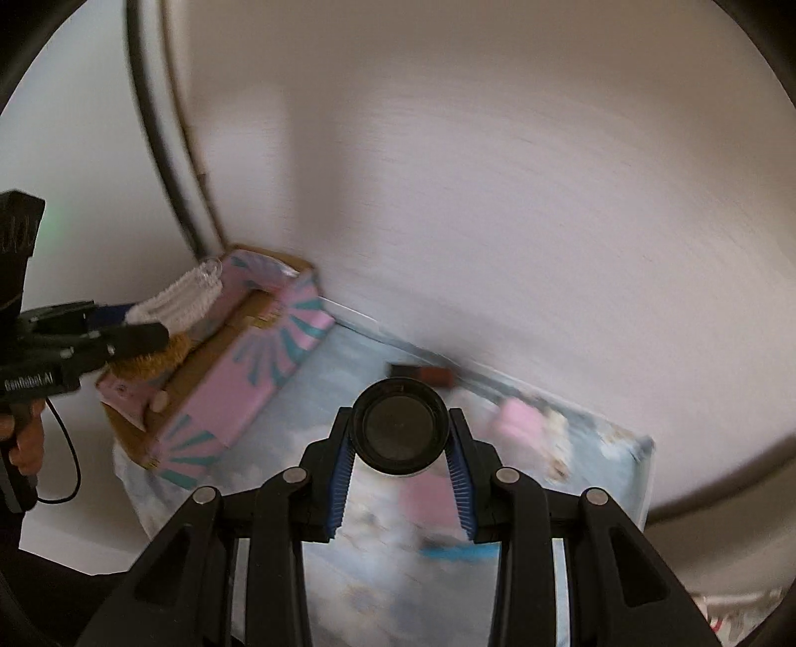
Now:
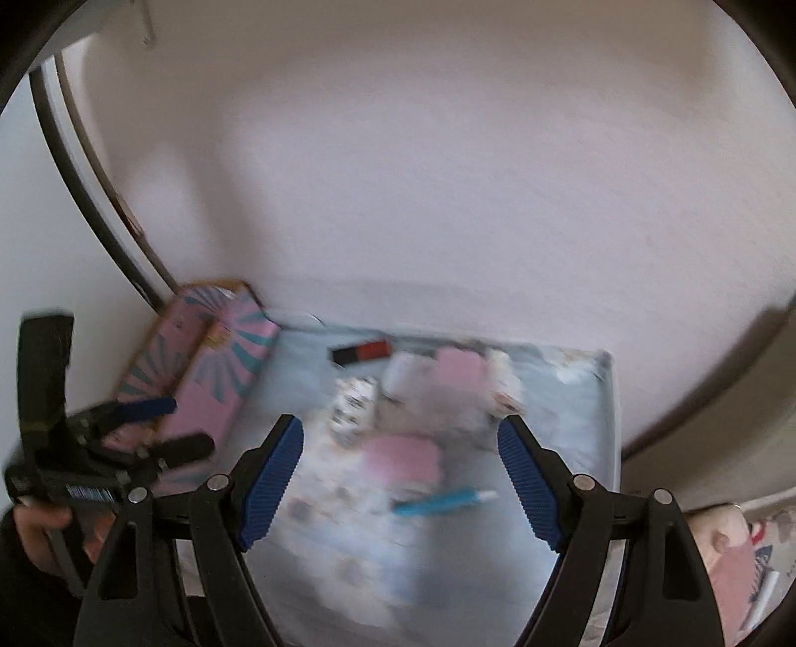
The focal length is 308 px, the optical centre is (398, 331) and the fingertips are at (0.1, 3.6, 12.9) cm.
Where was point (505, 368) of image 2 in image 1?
[563, 432]
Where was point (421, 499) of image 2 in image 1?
[452, 544]
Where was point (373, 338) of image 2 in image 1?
[437, 364]
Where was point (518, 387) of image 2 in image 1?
[570, 454]
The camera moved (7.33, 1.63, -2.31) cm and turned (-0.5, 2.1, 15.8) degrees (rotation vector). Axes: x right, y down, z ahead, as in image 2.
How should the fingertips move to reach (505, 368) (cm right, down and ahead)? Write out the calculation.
Same point in image 1: (563, 432)
Lens distortion: too large to triangulate
Estimated depth ≈ 30.8 cm
Right of the camera ≈ 11.3 cm
Down from the camera ≈ 3.8 cm
Offset = (right, down, depth) − fingertips = (11.3, 3.8, 30.8) − (0.1, 3.6, 12.9) = (11.2, 0.2, 17.9) cm
Between the fingers? no
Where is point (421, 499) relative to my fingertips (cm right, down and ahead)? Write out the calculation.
Same point in image 1: (452, 544)
Lens distortion: too large to triangulate
Estimated depth ≈ 26.1 cm
Right of the camera ≈ 2.2 cm
Down from the camera ≈ 16.0 cm
Offset = (right, down, depth) − fingertips = (2.2, 16.0, 26.1) − (0.1, 3.6, 12.9) = (2.1, 12.4, 13.2) cm
Between the fingers? no
